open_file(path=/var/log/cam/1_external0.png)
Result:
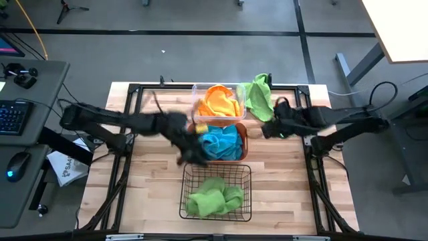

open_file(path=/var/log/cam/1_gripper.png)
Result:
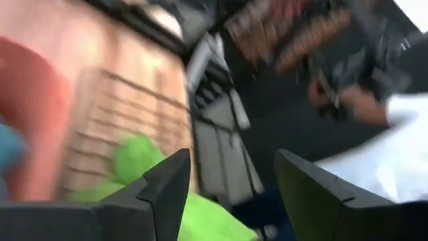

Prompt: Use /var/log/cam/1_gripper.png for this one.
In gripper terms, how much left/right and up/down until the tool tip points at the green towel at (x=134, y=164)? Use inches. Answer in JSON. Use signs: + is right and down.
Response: {"right_in": -5.4, "down_in": 4.7}

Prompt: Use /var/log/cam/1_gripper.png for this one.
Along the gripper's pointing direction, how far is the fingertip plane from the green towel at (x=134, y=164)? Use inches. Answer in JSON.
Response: {"estimate_in": 7.7}

